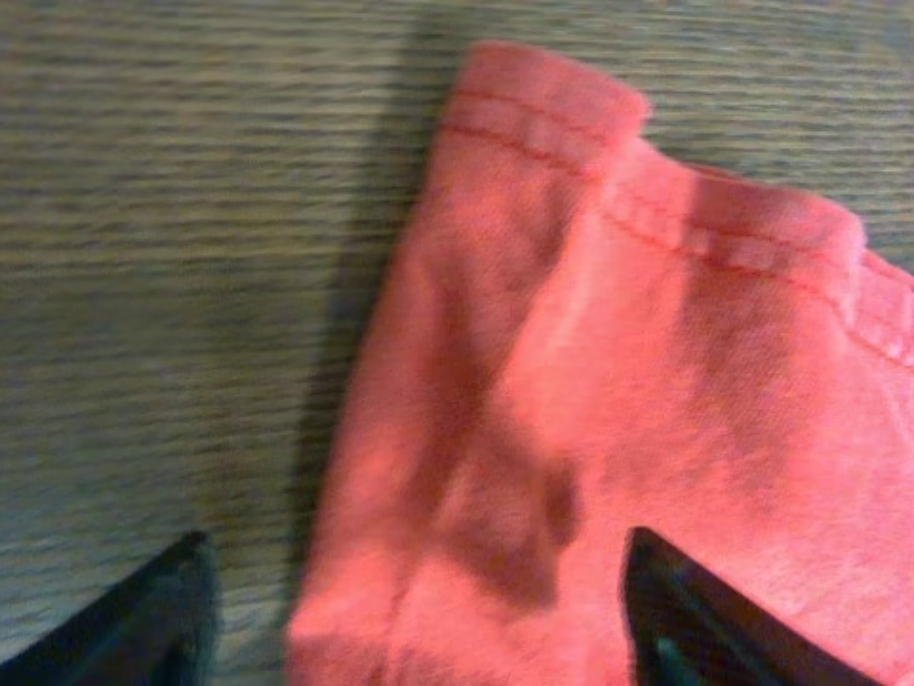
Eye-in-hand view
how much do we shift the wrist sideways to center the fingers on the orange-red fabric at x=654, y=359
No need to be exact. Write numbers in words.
Four centimetres right

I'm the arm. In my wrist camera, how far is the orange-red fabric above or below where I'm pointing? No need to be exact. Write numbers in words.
Two centimetres up

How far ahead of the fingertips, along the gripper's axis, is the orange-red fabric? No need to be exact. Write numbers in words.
Three centimetres

